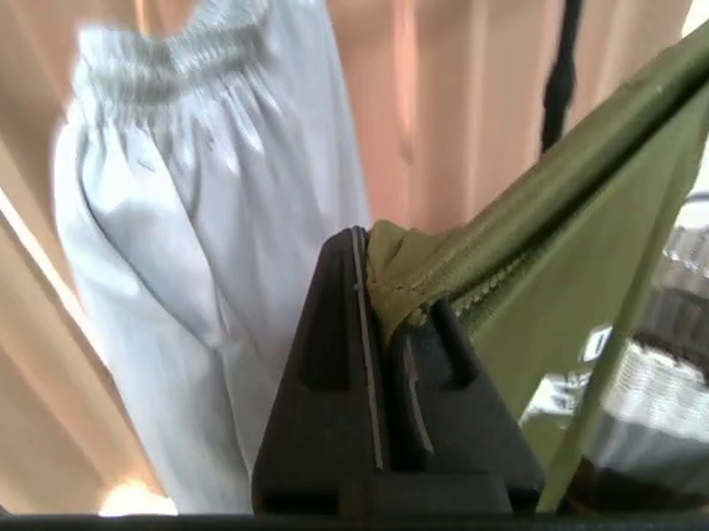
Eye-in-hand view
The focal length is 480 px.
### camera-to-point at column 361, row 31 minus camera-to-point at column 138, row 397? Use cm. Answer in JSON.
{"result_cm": 45.9}

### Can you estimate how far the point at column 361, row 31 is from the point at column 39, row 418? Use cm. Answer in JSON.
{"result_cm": 81.5}

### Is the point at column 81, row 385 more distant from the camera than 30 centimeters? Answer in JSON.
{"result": true}

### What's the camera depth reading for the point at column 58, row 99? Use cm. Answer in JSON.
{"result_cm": 53.6}

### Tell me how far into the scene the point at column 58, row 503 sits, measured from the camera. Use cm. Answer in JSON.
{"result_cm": 87.8}

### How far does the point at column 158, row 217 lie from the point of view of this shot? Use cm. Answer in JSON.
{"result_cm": 21.7}

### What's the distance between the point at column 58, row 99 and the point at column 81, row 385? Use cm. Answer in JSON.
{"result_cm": 45.5}

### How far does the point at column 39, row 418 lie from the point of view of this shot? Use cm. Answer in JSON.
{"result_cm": 78.7}

